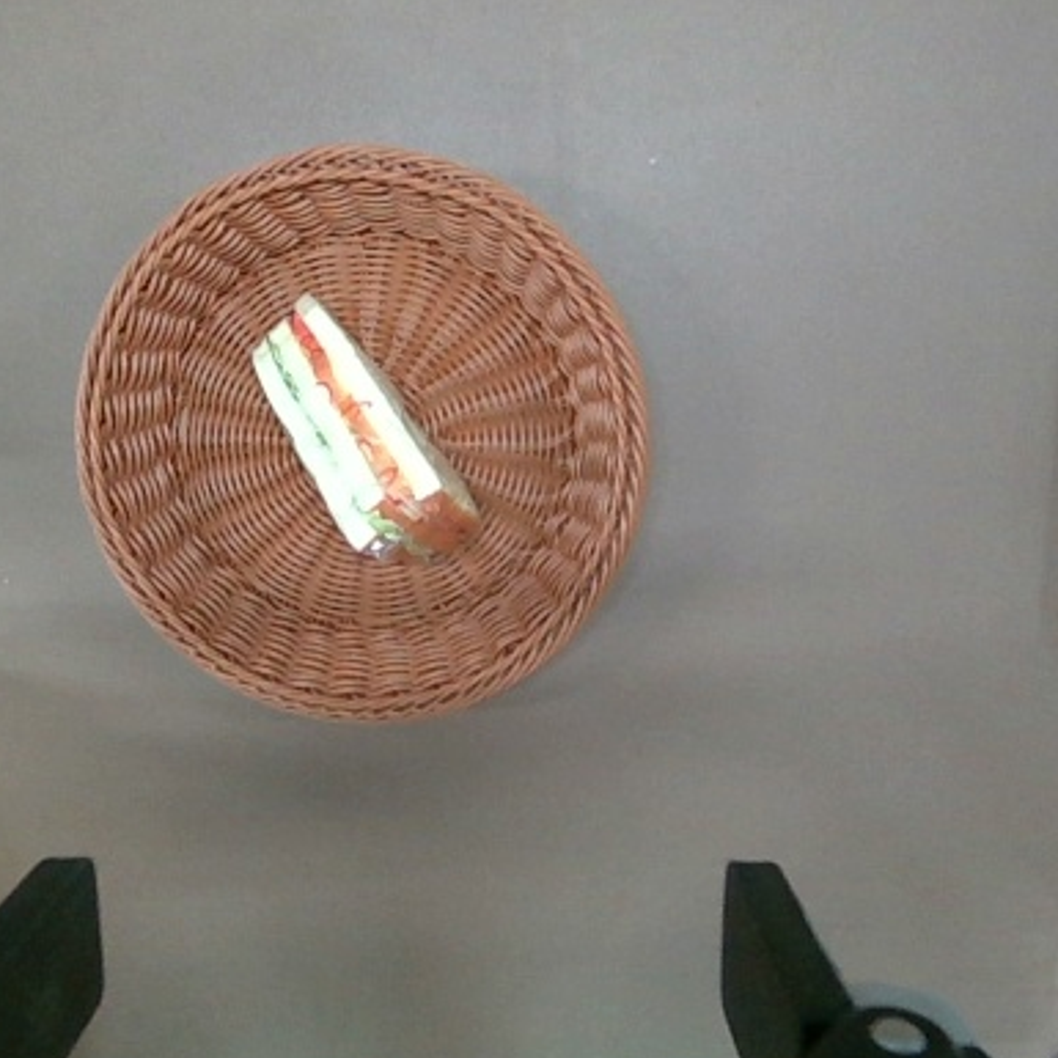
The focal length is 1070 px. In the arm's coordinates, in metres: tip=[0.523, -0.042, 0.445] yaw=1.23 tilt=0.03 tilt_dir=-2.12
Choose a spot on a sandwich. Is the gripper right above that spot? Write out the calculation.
Sandwich: pixel (397, 496)
Going straight down, the gripper lands at: (495, 507)
Offset right in the image ≈ -0.041 m
Offset up in the image ≈ 0.019 m
Image right, in the arm's axes = (cos(yaw), sin(yaw)) = (cos(1.23), sin(1.23)) = (0.334, 0.942)
Image up, in the arm's axes = (-sin(yaw), cos(yaw)) = (-0.942, 0.334)
Move = offset right * image right + offset up * image up = -0.041 * (0.334, 0.942) + 0.019 * (-0.942, 0.334) = (-0.032, -0.032) m
New position = tip + move = (0.523, -0.042) + (-0.032, -0.032) = (0.491, -0.074) m
Distance to move = sqrt((-0.032)^2 + (-0.032)^2) = 0.045 m
Lined up (within 0.02 m)? 0.045 >= 0.02, so no
